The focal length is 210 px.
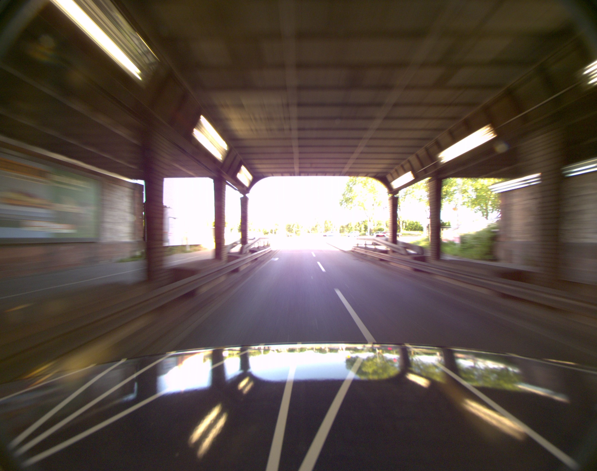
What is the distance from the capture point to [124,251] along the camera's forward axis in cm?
1062

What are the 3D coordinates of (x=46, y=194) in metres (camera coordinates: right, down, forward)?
(-8.86, -1.53, 7.34)

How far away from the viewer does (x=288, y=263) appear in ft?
39.7

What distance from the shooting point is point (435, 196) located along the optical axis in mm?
7292

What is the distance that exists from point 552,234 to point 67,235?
14.2 metres

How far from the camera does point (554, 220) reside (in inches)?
151

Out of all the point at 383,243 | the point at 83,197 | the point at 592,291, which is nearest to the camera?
the point at 592,291

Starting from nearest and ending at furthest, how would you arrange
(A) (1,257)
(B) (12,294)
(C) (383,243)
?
(B) (12,294)
(A) (1,257)
(C) (383,243)

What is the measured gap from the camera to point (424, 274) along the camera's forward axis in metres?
7.18

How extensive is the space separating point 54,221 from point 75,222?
70 cm

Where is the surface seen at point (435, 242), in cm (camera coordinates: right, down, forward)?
(476, 18, 732)

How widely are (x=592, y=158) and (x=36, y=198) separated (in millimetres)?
19189

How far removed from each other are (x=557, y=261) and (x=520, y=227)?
917cm

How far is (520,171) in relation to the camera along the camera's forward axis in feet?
29.0

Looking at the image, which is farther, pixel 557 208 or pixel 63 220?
pixel 63 220

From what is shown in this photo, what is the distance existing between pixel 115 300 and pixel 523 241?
15.5 meters

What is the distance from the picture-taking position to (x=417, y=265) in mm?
8152

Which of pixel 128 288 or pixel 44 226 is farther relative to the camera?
pixel 44 226

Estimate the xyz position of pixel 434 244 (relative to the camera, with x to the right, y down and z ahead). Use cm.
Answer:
(470, 23, 735)

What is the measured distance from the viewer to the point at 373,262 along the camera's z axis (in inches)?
487

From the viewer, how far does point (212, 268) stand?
6120 mm

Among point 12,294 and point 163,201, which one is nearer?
point 163,201

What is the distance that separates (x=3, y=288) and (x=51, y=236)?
2.23 m
